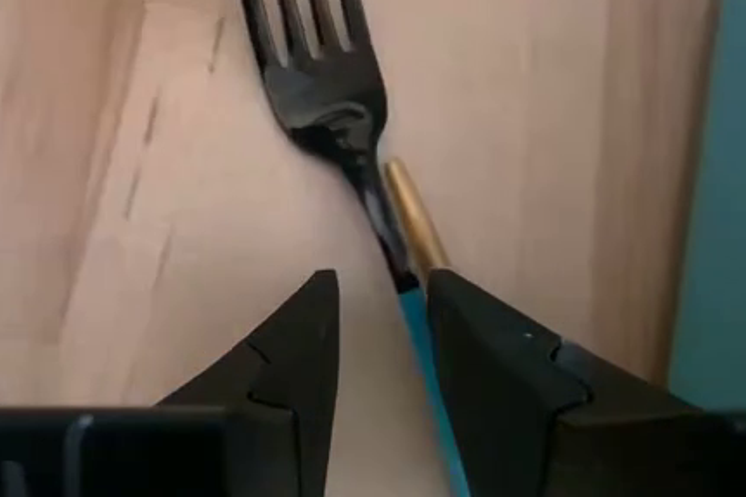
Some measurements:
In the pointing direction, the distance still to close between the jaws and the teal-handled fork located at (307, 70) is twenty-five millimetres.
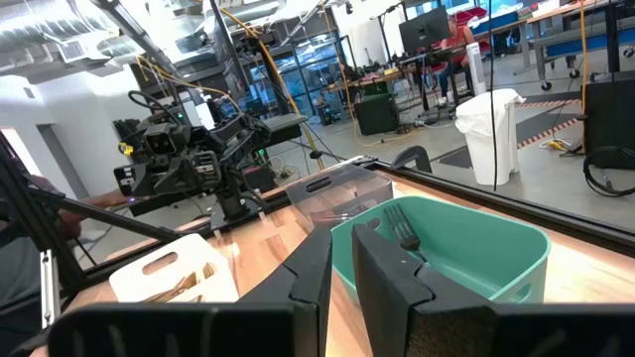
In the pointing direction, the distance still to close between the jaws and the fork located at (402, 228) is two hundred seventy-six millimetres.
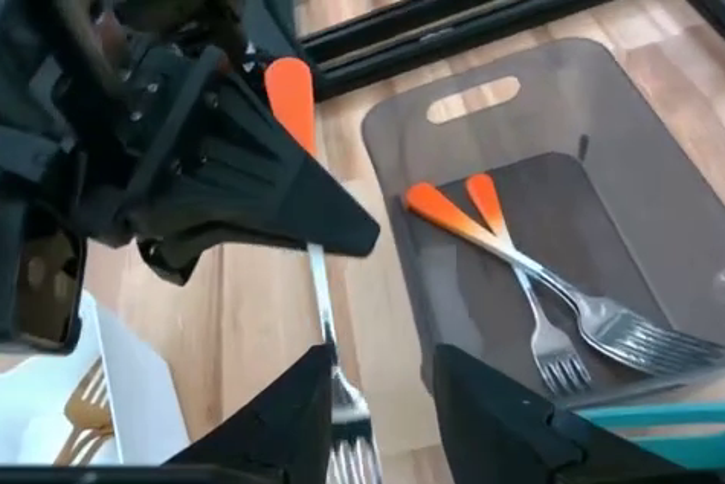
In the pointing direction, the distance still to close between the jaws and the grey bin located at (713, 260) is one hundred sixty-one millimetres.
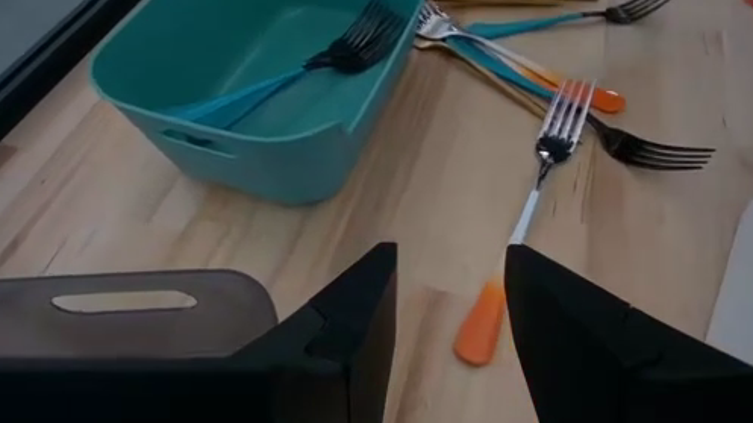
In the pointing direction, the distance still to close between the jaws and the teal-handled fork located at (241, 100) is two hundred twenty-five millimetres.
